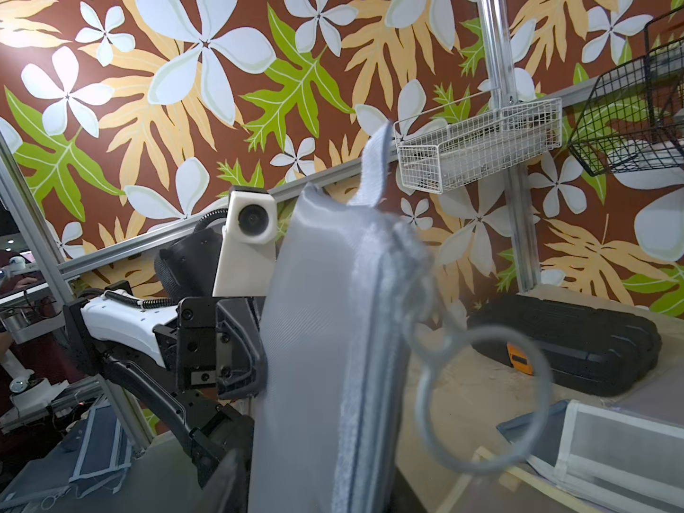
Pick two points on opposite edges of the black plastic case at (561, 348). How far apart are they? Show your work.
Real span ≈ 13.7 cm
Endpoints: (556, 383), (569, 304)
Span in pixels = √((569 - 556)² + (383 - 304)²) = 80 px
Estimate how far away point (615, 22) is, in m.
0.499
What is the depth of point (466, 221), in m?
0.783
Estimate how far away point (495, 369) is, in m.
0.573
